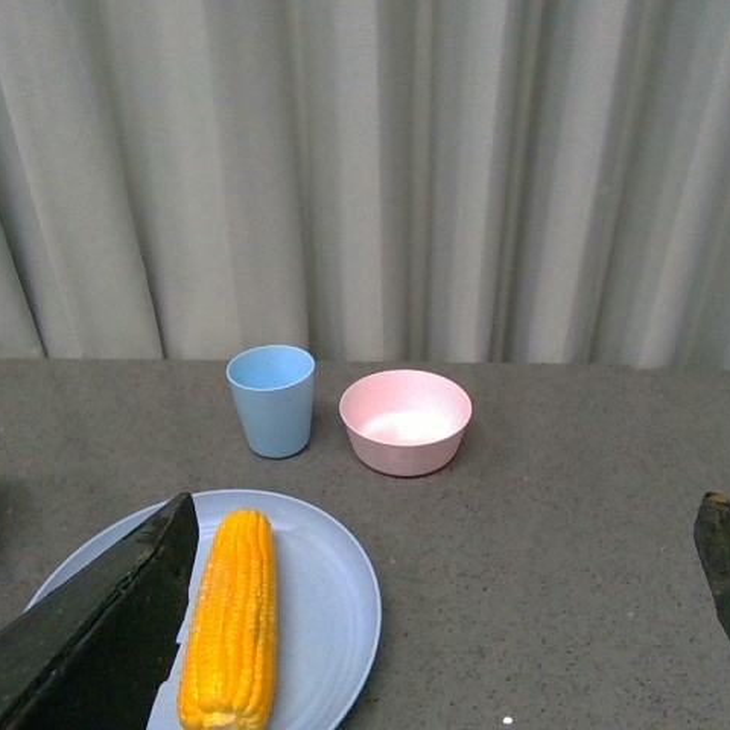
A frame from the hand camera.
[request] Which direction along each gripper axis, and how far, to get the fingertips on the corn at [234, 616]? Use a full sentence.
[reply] The hand-frame displacement from the fingertips to the corn at [234, 616] is 9.5 cm to the left, 23.0 cm down and 15.7 cm forward.
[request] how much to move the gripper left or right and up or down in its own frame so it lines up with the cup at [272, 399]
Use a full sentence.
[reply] The alignment correction needed for the cup at [272, 399] in the gripper's own frame is 10.3 cm to the left and 20.6 cm down.
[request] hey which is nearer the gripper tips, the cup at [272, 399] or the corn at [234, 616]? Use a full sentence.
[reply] Of the cup at [272, 399] and the corn at [234, 616], the fingers are closer to the corn.
